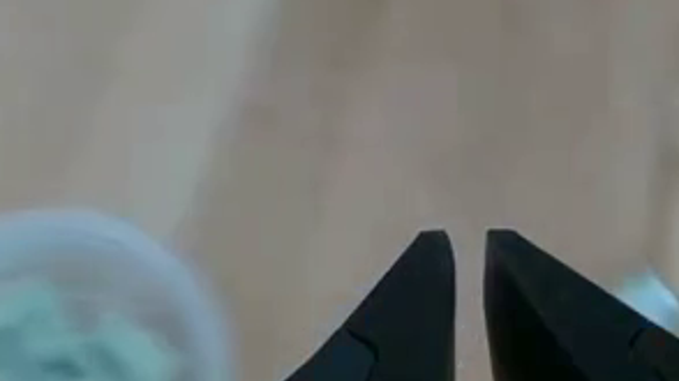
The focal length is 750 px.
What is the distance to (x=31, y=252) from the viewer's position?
24.5 centimetres

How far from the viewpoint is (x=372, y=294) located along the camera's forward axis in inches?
3.32

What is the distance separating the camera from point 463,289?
0.987ft

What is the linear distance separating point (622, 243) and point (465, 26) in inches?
4.63

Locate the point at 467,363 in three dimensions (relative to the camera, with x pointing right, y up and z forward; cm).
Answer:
(5.0, -6.7, 29.4)

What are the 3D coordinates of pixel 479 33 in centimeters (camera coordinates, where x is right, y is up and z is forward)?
(6.3, 7.1, 33.0)

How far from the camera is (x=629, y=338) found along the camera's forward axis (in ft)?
0.233

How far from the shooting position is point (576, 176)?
0.321m

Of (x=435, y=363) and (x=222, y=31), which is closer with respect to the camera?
(x=435, y=363)

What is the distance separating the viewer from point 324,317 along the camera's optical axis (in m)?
0.290

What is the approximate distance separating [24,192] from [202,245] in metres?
0.067

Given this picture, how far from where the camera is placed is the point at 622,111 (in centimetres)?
33.3

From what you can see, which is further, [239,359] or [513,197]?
[513,197]

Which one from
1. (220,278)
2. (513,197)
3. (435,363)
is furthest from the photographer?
(513,197)

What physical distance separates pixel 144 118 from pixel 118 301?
71mm

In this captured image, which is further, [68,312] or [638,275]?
[638,275]

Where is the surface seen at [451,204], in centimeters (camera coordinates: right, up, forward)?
(4.7, -0.5, 30.9)

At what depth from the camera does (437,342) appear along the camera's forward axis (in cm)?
7.2

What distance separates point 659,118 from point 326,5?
0.162 metres

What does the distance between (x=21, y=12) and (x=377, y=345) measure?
0.896ft

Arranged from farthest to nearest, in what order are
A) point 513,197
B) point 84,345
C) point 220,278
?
1. point 513,197
2. point 220,278
3. point 84,345

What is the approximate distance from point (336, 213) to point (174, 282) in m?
0.066

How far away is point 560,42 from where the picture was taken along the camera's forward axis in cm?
33.7
